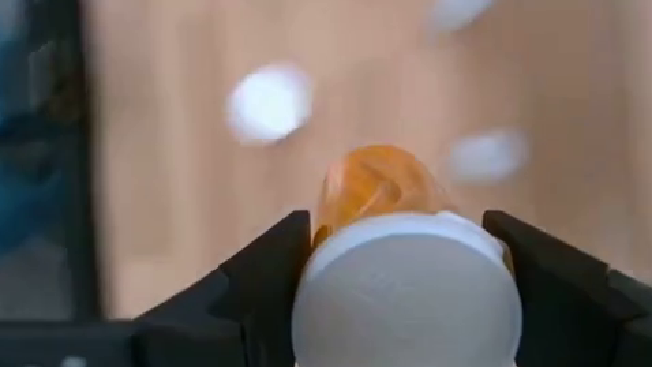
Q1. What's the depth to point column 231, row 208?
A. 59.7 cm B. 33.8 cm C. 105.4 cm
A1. B

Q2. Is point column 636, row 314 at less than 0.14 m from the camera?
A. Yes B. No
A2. A

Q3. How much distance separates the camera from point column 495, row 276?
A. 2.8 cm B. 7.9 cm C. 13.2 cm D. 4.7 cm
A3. B

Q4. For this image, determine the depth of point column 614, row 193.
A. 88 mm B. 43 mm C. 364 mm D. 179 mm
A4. C

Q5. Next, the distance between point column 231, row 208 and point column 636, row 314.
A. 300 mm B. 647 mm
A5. A

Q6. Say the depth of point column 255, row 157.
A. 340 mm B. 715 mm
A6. A

